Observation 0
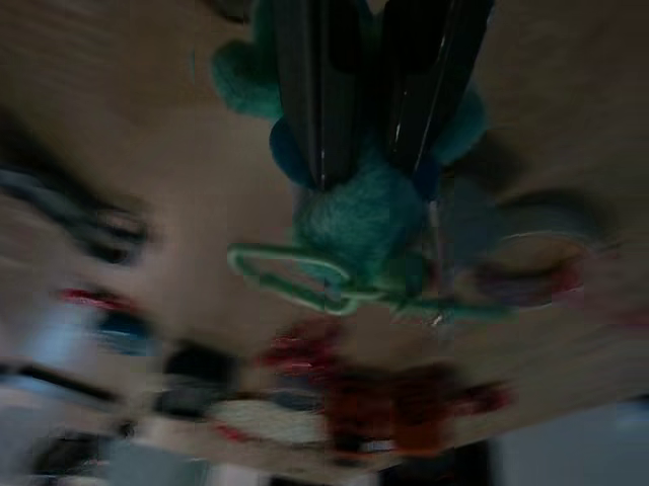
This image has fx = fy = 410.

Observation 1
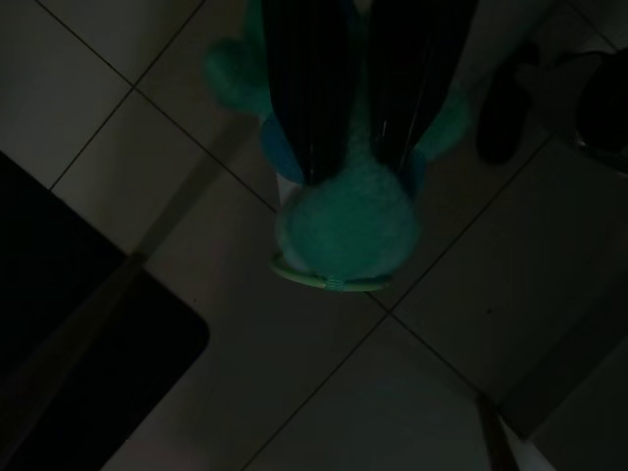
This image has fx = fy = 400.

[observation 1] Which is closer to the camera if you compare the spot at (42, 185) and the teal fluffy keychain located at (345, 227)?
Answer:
The teal fluffy keychain located at (345, 227) is the nearer one.
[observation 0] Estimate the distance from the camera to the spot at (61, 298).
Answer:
Looks like 0.406 meters.
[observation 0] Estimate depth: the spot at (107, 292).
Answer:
Roughly 0.387 meters.
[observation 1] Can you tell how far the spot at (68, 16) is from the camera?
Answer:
That's 0.642 meters.
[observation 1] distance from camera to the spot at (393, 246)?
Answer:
0.101 meters or so.
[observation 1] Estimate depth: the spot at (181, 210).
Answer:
It's roughly 0.668 meters from the lens.
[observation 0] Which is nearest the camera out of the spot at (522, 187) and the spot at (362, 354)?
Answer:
the spot at (522, 187)
